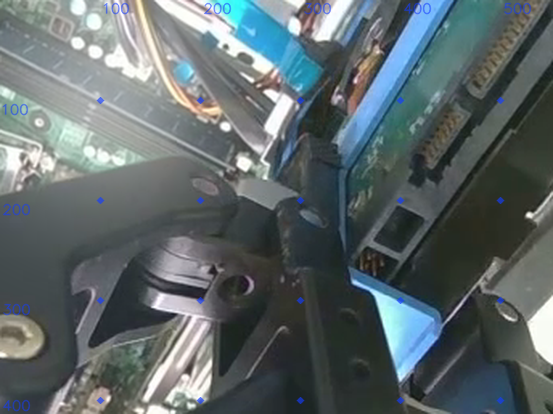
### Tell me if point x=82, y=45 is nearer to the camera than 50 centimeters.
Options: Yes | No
Yes

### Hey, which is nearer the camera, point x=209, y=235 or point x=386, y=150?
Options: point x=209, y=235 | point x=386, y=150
point x=209, y=235

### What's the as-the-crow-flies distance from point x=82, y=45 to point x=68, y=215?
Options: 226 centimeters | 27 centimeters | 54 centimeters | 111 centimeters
27 centimeters

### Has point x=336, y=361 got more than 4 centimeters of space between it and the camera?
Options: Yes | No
Yes

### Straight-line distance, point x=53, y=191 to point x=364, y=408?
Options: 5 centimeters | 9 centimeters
5 centimeters

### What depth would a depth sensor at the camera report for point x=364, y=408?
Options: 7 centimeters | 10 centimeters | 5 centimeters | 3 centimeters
7 centimeters

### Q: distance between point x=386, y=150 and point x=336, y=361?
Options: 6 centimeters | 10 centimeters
6 centimeters

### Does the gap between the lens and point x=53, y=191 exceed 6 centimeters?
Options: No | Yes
Yes

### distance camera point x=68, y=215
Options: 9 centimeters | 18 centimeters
9 centimeters

